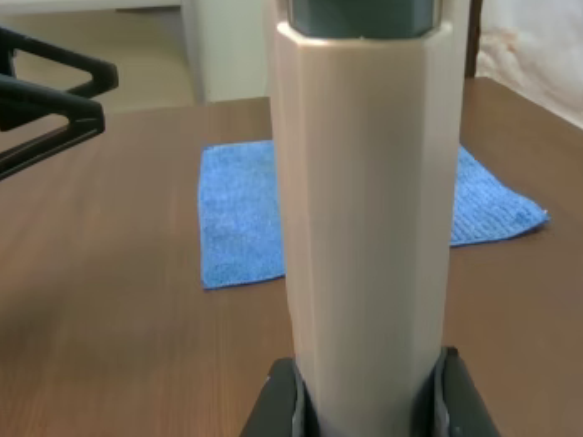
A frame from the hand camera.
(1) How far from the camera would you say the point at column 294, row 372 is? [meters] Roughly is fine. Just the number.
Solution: 0.09
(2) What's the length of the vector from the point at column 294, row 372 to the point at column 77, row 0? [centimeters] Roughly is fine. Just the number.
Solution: 140
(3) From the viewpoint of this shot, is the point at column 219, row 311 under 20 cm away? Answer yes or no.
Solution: No.
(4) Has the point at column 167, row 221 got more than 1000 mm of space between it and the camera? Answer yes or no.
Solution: No.
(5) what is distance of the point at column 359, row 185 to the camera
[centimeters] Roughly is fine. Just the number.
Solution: 7
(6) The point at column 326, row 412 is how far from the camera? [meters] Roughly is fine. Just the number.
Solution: 0.08
